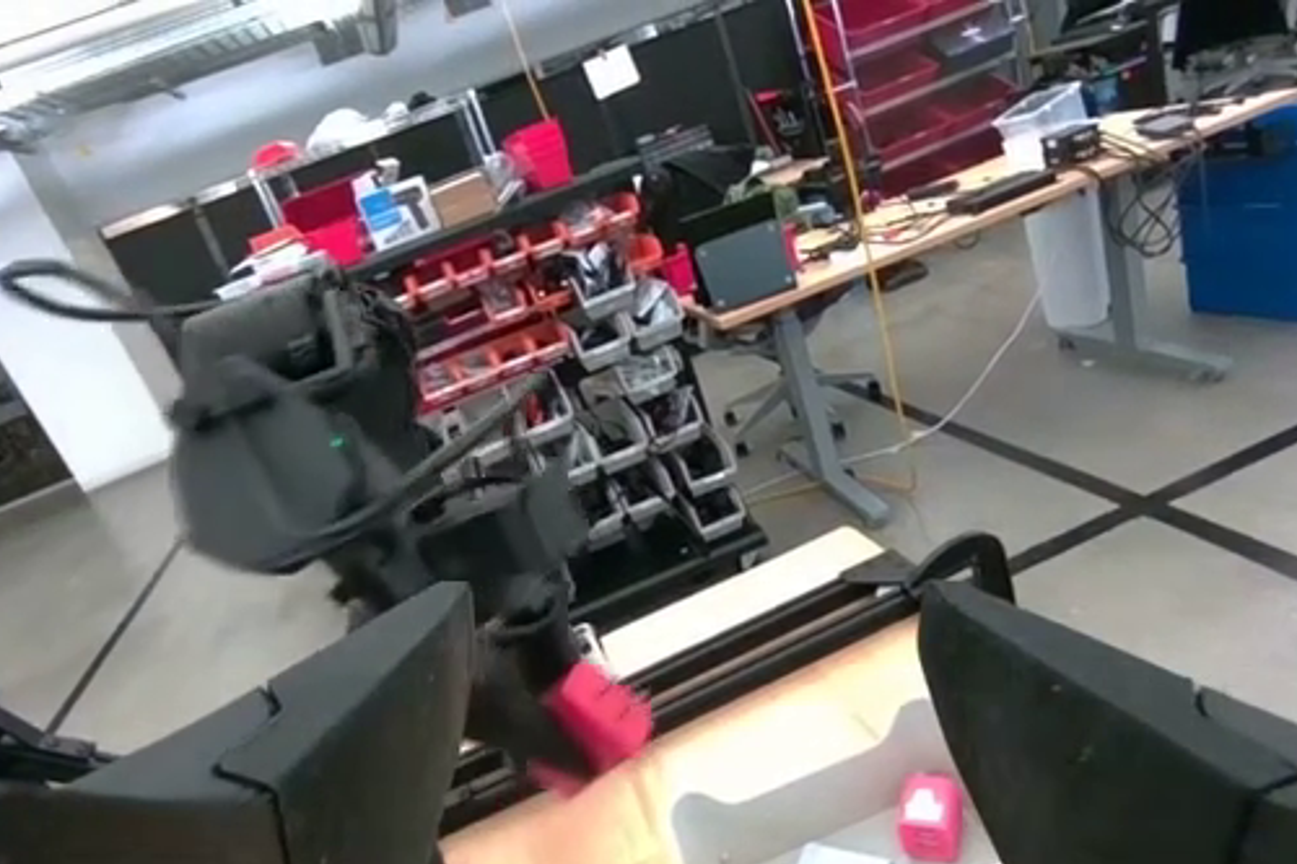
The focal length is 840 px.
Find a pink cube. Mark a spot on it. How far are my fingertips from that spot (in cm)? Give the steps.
Where the fingertips would meet: pixel (693, 613), depth ≈ 10.9 cm
Pink cube: pixel (929, 805), depth ≈ 52.0 cm
Ahead = object depth − fingertip depth = 52.0 − 10.9 = 41.1 cm
Right of the fingertips ≈ 18.9 cm
Down from the fingertips ≈ 19.1 cm
Distance = √(ahead² + right² + down²) = √(41.1² + 18.9² + 19.1²) = 49.1 cm
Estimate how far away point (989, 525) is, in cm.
233.0
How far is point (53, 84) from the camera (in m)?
4.34
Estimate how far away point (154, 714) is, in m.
2.89
